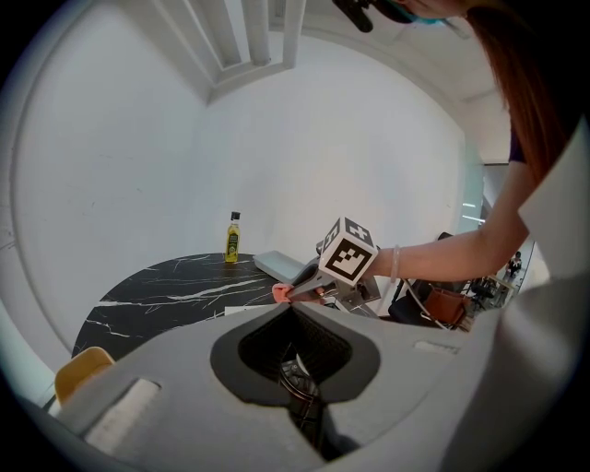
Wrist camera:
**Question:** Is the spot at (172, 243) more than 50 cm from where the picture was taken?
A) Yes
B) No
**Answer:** A

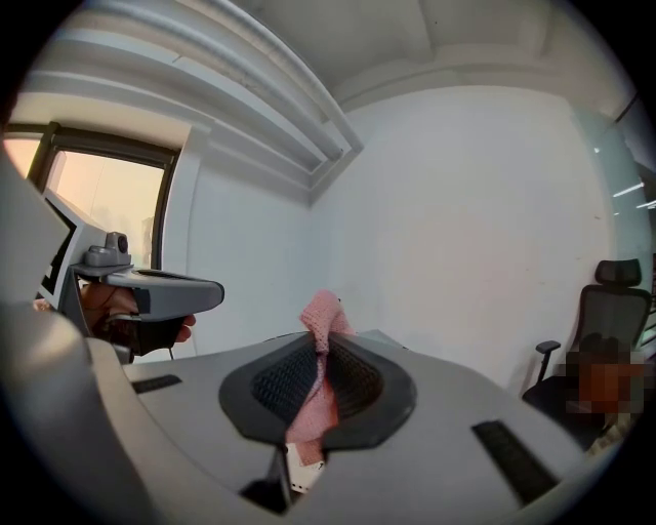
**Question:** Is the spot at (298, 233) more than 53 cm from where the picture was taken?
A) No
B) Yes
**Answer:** B

